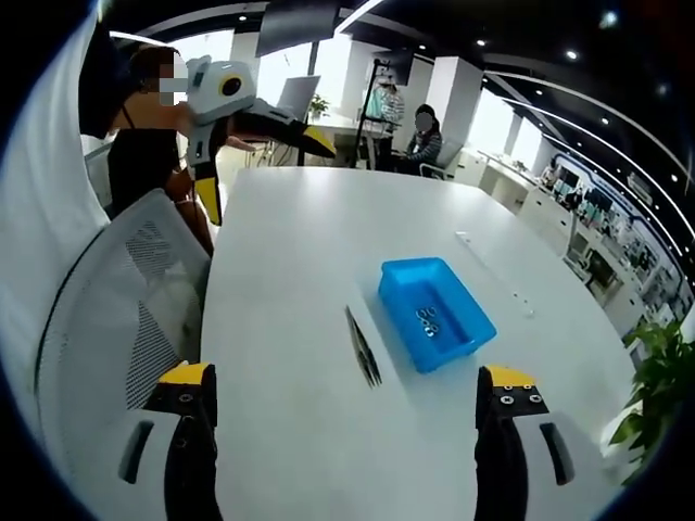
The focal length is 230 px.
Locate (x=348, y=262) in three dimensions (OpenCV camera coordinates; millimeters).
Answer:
(-2, -6, 405)

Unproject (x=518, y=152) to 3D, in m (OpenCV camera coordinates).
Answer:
(4.140, -2.760, 3.961)

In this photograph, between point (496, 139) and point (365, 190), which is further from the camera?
point (496, 139)

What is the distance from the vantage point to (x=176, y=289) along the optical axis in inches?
10.08

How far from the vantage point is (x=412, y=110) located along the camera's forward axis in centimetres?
339.7

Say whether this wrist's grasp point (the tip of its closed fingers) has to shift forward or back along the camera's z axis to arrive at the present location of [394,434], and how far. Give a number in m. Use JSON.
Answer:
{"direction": "forward", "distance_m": 0.071}

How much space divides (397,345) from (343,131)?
2144mm

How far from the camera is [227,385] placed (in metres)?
0.205

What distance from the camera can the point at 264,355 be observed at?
0.246 m

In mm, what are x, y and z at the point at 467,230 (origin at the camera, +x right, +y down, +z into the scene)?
(346, -102, 603)

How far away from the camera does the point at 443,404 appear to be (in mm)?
229

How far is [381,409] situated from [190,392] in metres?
0.214

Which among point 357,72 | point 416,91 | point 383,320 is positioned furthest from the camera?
point 416,91

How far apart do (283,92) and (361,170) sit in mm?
582

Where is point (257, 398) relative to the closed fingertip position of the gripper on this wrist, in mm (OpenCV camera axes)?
(-102, 82, 78)

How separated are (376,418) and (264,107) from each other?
0.381 m

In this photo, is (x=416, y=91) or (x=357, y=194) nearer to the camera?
(x=357, y=194)

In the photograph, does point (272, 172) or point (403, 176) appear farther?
point (403, 176)

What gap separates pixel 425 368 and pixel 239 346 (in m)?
0.229

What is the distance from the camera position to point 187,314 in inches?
10.24

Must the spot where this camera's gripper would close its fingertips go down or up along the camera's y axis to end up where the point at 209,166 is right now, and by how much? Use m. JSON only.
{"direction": "up", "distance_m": 0.158}

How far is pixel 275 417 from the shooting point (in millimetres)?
193

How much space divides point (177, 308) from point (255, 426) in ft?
0.608

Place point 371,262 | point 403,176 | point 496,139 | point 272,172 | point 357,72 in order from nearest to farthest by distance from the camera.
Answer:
1. point 371,262
2. point 272,172
3. point 403,176
4. point 357,72
5. point 496,139

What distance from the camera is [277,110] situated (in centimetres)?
22.3

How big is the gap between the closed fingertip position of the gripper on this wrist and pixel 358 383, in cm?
13.9

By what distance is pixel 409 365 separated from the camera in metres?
0.269
